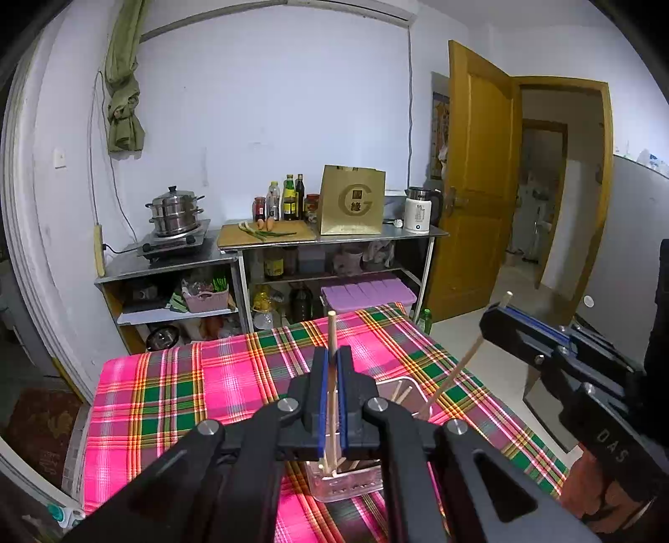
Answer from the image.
Looking at the plaid tablecloth near (188, 396) and the yellow door near (477, 188), the camera sits closer to the plaid tablecloth.
Looking through the camera, the pink divided utensil holder near (356, 489) is about 26.1 cm away.
Looking through the camera, the kettle near (418, 215) is about 123.0 cm away.
The picture puts the surface at (442, 317) at a depth of 175.6 cm.
In this image, the depth of the surface at (145, 272) is roughly 89.9 cm.
